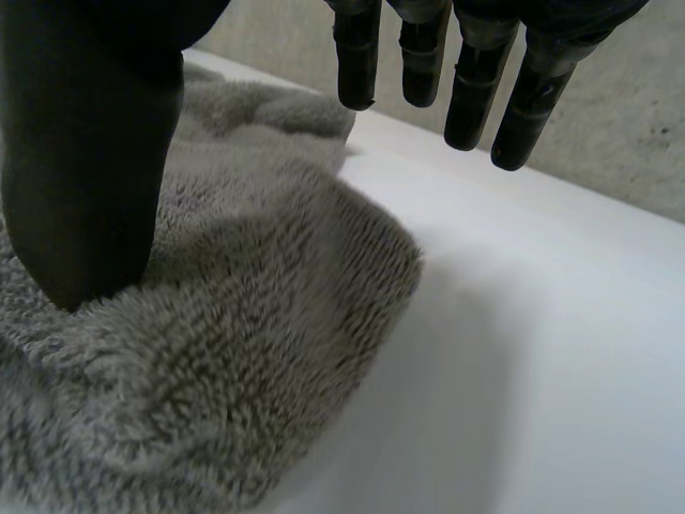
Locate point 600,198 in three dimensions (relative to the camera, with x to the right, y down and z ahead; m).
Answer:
(0.277, -0.058, 0.442)

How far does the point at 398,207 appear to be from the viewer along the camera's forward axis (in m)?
0.290

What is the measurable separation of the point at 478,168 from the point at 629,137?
0.531 feet

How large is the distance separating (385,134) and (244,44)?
384 millimetres

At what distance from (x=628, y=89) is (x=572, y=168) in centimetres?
9.1

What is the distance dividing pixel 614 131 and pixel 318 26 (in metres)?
0.424

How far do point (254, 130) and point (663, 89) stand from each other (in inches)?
15.71

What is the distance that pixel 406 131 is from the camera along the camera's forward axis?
1.760 feet

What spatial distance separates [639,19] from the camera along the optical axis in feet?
1.316

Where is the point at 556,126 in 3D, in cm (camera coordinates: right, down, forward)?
(24.4, -14.2, 47.0)

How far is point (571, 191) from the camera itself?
44.1 cm

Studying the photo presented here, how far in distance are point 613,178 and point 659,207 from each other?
52 mm

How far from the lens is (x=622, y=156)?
440 millimetres

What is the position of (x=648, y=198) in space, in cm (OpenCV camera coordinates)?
(32.2, -5.7, 43.5)

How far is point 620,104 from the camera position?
42.9 centimetres

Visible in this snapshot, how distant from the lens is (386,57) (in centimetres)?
57.0

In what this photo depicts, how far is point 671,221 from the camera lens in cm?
42.1

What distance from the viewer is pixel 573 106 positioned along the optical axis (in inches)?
17.90
